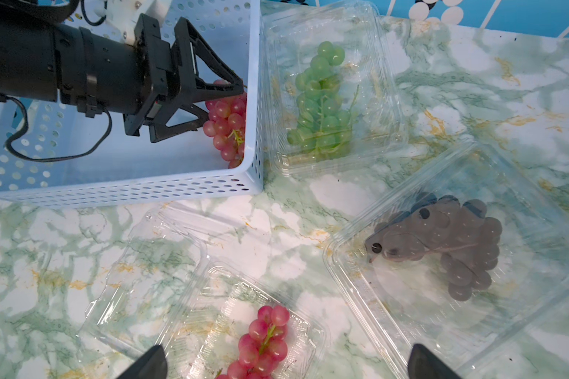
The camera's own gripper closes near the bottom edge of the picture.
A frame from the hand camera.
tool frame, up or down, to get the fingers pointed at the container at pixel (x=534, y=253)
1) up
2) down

2)

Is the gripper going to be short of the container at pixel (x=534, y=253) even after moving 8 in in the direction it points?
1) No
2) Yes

1)

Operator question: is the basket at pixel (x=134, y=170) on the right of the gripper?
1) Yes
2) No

2)

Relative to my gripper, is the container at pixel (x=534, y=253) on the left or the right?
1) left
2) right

2)

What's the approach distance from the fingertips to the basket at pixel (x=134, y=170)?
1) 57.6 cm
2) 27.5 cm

2)

